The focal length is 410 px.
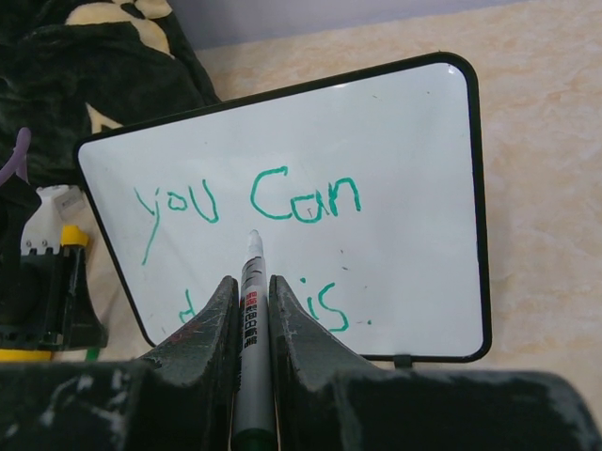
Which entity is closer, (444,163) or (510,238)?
(444,163)

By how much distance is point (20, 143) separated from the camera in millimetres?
278

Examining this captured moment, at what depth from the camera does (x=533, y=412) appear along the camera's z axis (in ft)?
0.108

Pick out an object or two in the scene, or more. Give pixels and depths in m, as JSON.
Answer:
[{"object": "board", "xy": [283, 132], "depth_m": 0.266}, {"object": "grey marker", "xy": [252, 315], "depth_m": 0.108}, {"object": "whiteboard", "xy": [419, 160], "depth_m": 0.252}]

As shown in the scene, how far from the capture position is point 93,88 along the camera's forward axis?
1.502 ft

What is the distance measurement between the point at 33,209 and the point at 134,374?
32.8cm

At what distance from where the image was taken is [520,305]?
342 mm

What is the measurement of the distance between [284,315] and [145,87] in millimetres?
465

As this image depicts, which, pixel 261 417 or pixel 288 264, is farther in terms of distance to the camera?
pixel 288 264

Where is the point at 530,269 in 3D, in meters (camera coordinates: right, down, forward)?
(0.192, 0.037, 0.356)

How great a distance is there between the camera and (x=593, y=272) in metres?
0.342

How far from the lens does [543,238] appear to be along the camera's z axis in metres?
0.367

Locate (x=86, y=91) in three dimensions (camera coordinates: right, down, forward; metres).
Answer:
(-0.252, -0.157, 0.457)

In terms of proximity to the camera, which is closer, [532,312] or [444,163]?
[444,163]

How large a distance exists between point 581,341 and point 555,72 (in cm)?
30.1

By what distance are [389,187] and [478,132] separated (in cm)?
5.8

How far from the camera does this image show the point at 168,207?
31.3 cm

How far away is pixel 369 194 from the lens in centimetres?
26.8
